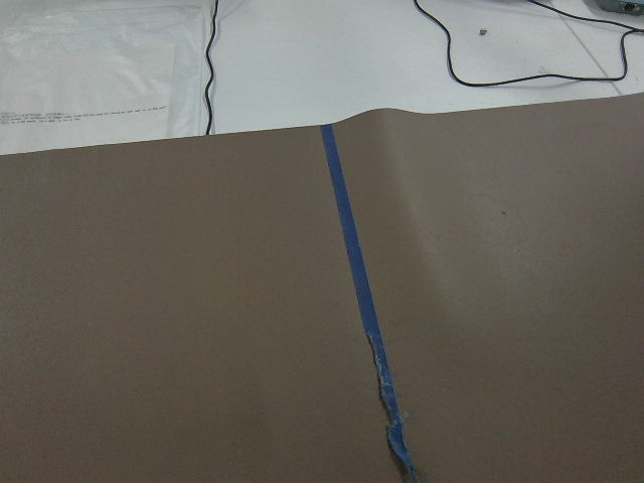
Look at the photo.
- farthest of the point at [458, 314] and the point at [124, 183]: The point at [124, 183]
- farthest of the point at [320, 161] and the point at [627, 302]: The point at [320, 161]
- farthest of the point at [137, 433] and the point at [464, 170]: The point at [464, 170]
